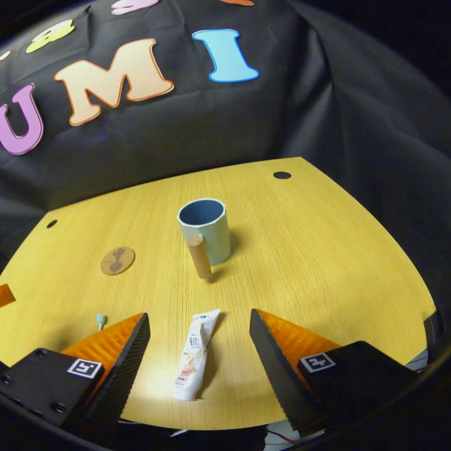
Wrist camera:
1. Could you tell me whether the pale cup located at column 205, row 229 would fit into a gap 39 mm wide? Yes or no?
no
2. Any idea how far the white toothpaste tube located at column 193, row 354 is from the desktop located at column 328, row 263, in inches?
Roughly 10.2 in in a straight line.
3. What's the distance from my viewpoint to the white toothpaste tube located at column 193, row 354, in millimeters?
Approximately 201 mm.
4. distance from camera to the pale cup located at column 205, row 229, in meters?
Looks like 0.284 m.
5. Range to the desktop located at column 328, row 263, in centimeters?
Close to 27.7 cm.
